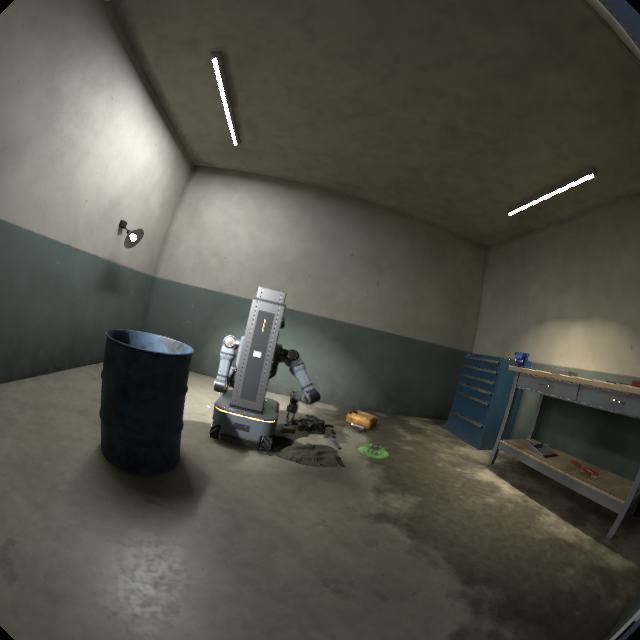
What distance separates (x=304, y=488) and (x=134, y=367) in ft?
3.339

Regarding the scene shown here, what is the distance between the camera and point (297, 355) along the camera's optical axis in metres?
1.781

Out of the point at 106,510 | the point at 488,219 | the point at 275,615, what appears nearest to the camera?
the point at 275,615

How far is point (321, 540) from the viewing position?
82.2cm

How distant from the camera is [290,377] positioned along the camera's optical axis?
3028 millimetres

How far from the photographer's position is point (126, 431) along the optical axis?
0.858m

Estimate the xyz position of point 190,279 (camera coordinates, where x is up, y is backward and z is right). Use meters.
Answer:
(0.483, -2.901, -1.544)

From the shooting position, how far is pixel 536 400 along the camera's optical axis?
2011 millimetres

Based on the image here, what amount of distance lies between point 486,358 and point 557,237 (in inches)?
64.27

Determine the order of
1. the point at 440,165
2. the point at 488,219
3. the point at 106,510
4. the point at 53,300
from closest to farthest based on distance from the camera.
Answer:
the point at 106,510 → the point at 53,300 → the point at 440,165 → the point at 488,219

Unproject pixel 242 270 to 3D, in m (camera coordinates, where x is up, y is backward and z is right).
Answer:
(0.576, -2.978, -0.901)

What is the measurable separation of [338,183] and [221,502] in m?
3.222

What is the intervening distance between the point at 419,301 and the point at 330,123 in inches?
91.18

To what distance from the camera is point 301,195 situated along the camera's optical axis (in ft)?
10.071

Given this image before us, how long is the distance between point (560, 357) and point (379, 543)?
2.393m

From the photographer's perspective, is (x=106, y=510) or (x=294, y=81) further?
(x=294, y=81)

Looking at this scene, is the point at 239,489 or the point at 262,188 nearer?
the point at 239,489

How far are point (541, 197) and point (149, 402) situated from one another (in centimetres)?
335.6

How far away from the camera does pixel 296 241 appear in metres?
3.056

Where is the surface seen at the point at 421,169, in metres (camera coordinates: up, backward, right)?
(1.489, -2.218, 1.004)

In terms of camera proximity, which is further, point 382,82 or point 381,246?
point 381,246

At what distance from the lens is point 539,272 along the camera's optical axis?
7.525 feet

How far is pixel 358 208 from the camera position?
3152 millimetres
